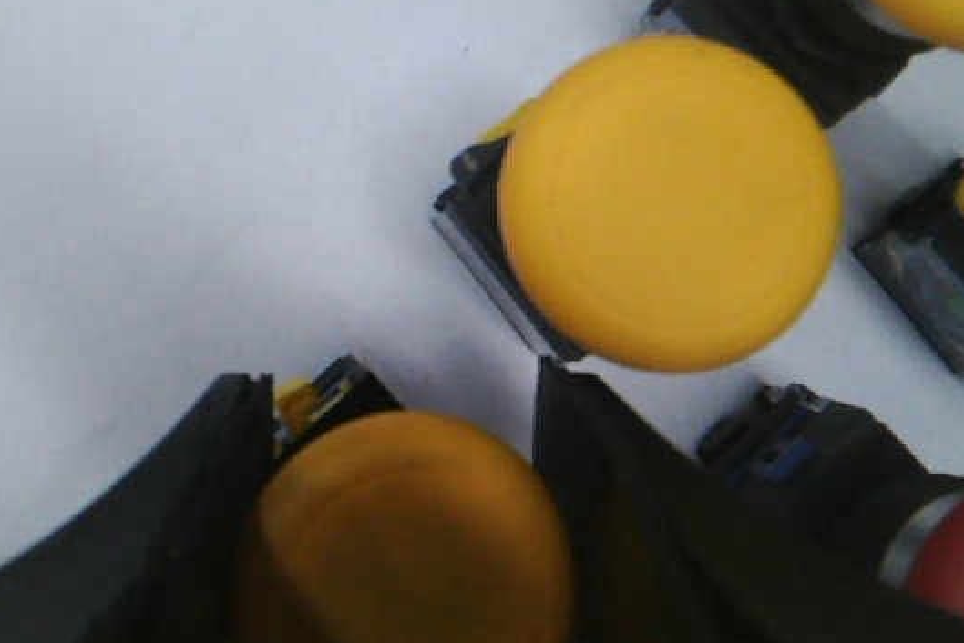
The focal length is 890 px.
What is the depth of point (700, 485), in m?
0.091
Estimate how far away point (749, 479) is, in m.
0.151
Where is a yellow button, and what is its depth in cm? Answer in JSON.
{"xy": [405, 569], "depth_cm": 9.8}
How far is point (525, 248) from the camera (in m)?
0.100
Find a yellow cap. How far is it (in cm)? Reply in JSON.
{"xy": [673, 179], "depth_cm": 9.9}
